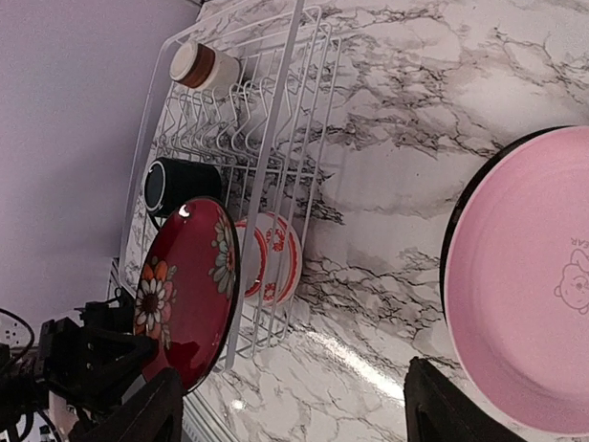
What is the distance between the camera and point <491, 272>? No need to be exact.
Depth: 8 in.

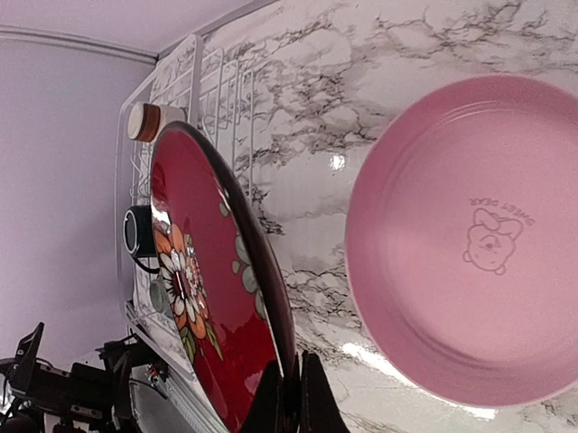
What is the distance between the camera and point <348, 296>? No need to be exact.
Depth: 12 in.

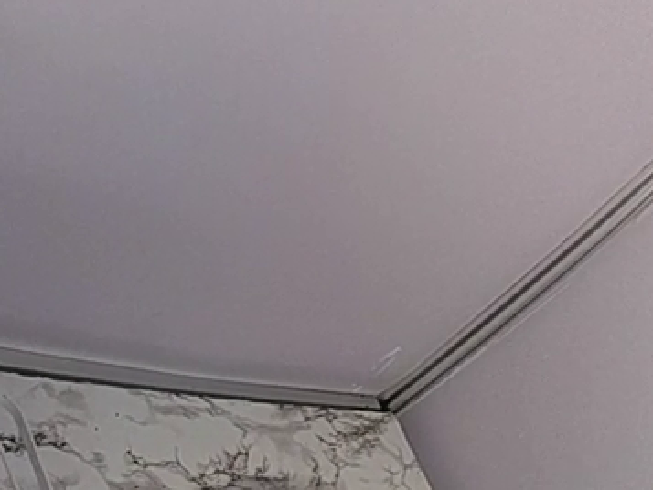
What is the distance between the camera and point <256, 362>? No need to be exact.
Depth: 28 in.

